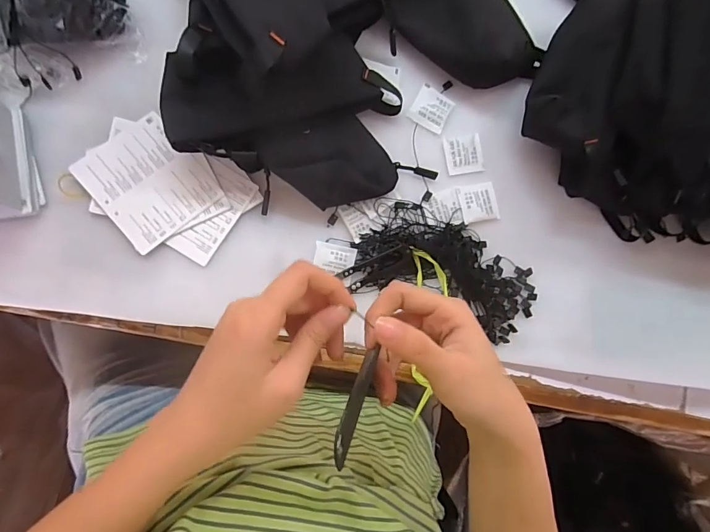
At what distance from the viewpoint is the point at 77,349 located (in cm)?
49.9

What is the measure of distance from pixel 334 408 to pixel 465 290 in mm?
171

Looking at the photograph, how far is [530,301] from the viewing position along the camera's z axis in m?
0.434

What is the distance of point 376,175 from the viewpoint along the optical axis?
0.404 metres

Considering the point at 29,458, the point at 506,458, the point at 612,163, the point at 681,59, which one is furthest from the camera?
the point at 29,458

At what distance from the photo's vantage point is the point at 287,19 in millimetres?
323

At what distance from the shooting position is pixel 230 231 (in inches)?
15.48

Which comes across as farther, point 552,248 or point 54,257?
point 552,248

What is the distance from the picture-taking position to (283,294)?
236 mm

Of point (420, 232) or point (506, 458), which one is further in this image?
point (420, 232)

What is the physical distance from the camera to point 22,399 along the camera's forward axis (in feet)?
2.099

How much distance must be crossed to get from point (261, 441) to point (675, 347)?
1.442 feet

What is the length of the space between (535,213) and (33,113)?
487 mm

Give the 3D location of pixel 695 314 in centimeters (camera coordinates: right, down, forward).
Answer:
(36.9, 5.3, 46.2)

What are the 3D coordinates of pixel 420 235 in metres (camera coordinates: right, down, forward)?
(0.063, -0.030, 0.413)

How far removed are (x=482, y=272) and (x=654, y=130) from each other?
18.7cm

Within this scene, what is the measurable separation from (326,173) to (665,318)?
0.393 m

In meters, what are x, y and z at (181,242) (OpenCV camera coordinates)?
(-0.156, -0.021, 0.384)

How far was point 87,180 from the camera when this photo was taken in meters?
0.373

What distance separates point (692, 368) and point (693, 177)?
0.219m

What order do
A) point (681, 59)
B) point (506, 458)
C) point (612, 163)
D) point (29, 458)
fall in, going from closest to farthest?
point (506, 458) → point (681, 59) → point (612, 163) → point (29, 458)

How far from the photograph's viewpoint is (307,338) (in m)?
0.252
